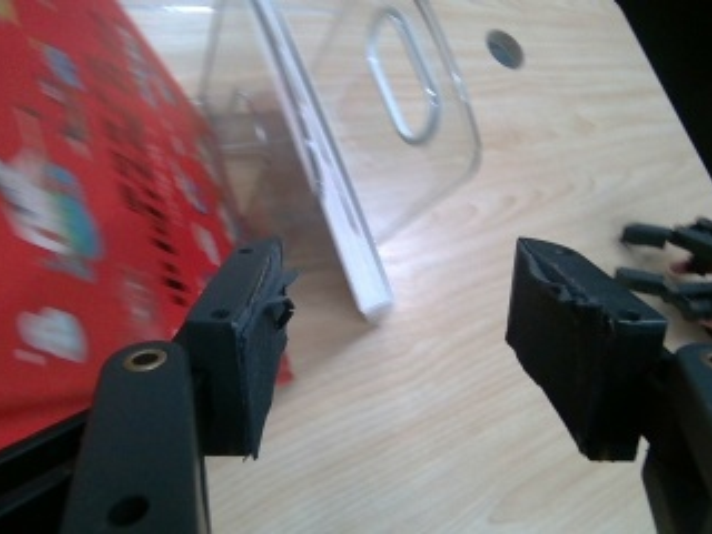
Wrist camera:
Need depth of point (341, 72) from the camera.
Roughly 12.5 in.
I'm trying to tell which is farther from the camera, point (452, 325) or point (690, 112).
Probably point (690, 112).
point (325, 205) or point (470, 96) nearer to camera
Going with point (325, 205).
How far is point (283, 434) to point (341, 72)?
Close to 9.3 in.
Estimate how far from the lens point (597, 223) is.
19.1 in.
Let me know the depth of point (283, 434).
Around 11.7 in.
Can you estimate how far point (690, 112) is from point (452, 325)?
Approximately 49.6 in.
